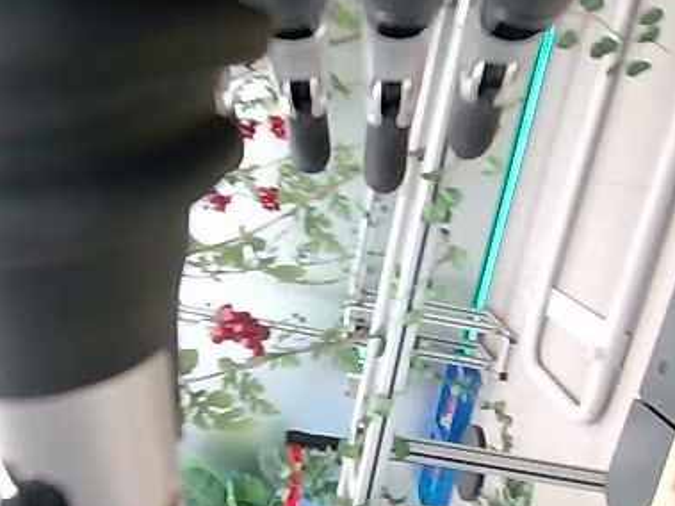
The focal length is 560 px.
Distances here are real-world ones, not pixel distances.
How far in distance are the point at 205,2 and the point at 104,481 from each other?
0.055 meters

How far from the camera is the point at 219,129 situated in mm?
62

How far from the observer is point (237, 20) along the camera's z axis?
0.059m

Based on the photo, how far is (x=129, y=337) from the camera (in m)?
0.062

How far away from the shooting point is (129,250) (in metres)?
0.057

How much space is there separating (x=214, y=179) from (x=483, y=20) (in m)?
0.090

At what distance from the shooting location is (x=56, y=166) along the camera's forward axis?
0.050 meters

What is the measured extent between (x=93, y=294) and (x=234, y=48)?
0.096 ft

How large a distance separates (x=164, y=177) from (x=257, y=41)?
0.062ft

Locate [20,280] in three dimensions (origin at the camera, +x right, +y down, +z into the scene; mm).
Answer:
(-31, 3, 53)

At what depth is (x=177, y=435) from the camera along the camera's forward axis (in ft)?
0.246

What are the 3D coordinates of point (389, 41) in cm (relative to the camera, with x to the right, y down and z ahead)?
(1.3, -5.1, 14.3)

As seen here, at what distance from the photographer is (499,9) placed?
0.364ft

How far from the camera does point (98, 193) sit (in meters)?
0.053

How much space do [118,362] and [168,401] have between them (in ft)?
0.038

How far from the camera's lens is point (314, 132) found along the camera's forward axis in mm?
185

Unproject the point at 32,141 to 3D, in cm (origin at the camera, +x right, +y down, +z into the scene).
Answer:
(-2.6, -1.0, 4.8)
